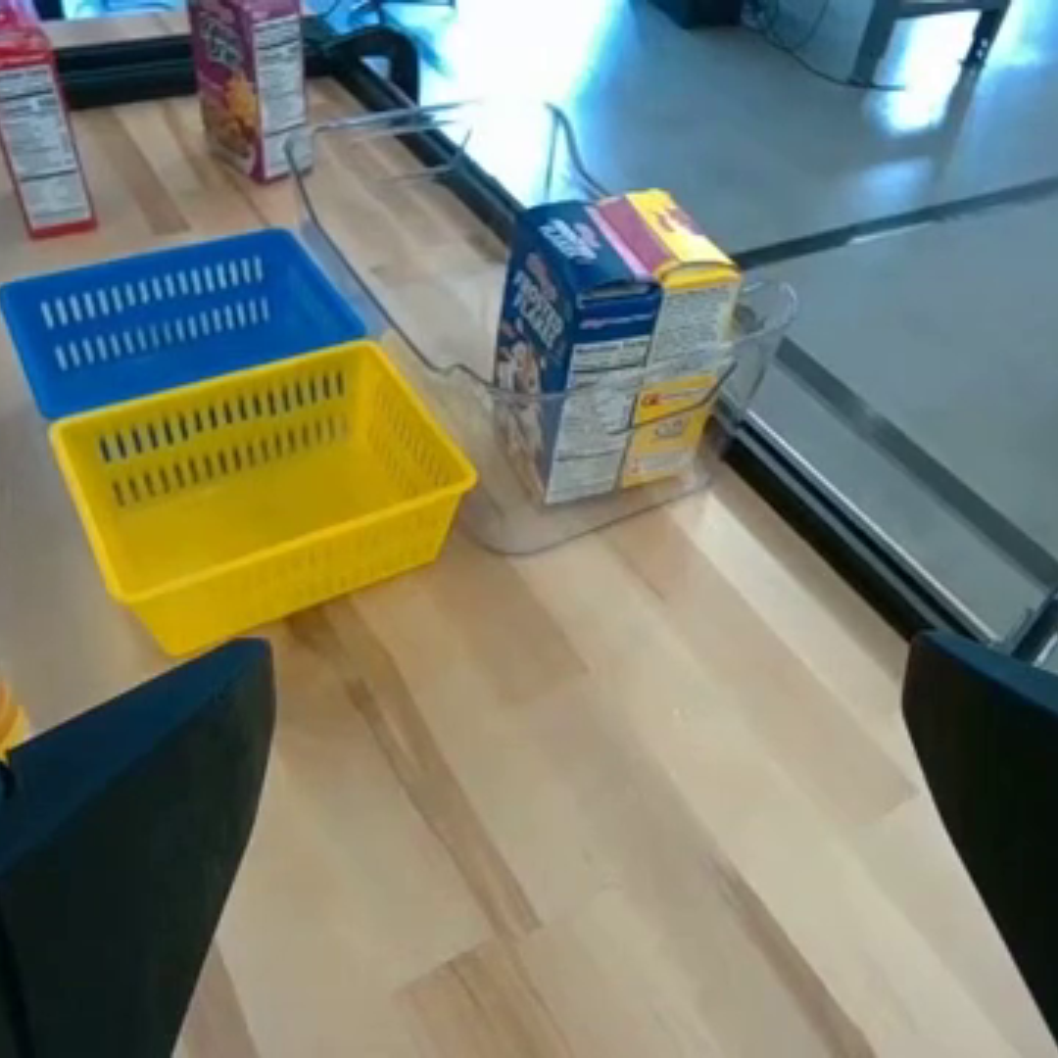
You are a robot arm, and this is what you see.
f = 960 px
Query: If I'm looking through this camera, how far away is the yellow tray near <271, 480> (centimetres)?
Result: The camera sees the yellow tray near <271, 480> at a depth of 46.8 cm.
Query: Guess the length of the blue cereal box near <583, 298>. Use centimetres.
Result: Judging from the image, the blue cereal box near <583, 298> is about 13.5 cm long.
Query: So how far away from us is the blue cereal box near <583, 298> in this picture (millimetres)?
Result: The blue cereal box near <583, 298> appears at a camera distance of 386 mm.
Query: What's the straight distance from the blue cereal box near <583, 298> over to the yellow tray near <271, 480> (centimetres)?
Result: The Euclidean distance from the blue cereal box near <583, 298> to the yellow tray near <271, 480> measures 18.2 cm.
